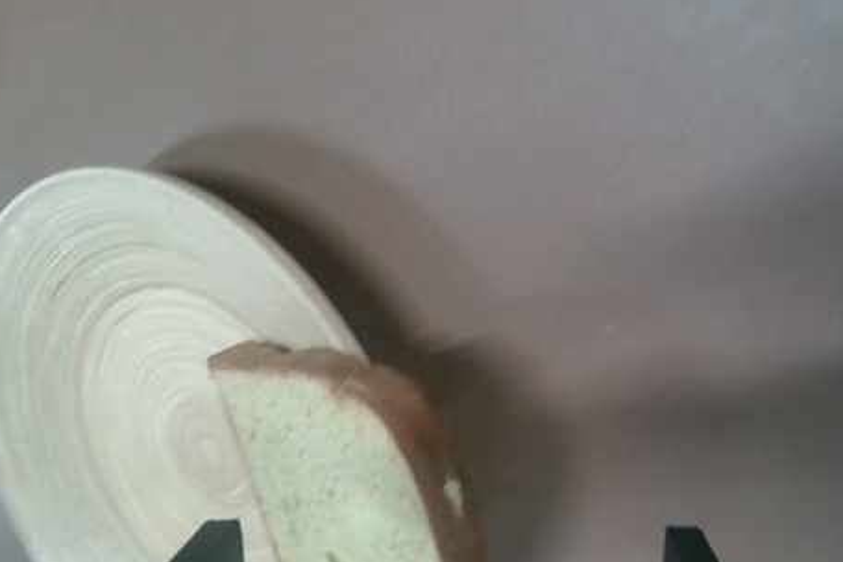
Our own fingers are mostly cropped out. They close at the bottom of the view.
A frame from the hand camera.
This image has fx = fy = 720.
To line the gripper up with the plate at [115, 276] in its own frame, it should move 17.8cm left and 4.2cm up.
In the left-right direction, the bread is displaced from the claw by 4.2cm left.
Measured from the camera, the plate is 34.6cm away.
